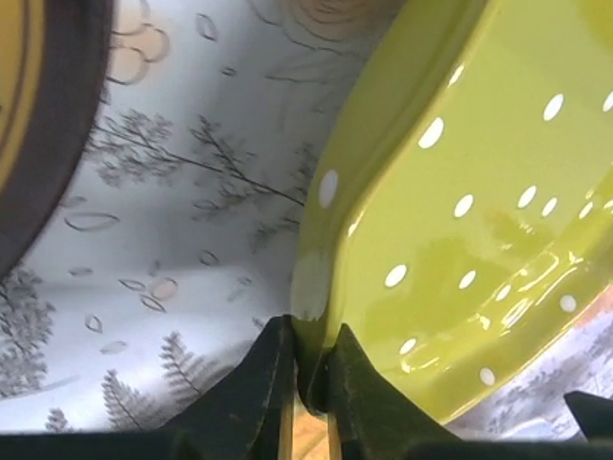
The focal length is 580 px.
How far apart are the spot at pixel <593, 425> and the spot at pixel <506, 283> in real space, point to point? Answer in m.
Straight line: 0.314 m.
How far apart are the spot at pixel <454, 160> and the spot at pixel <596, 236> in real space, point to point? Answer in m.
Straight line: 0.115 m.
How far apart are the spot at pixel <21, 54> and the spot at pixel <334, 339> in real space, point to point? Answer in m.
Straight line: 0.078 m.
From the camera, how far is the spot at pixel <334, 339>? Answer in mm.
Approximately 123 mm.
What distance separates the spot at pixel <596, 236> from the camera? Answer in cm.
Roughly 22.8 cm from the viewpoint.
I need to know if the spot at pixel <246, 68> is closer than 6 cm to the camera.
No.
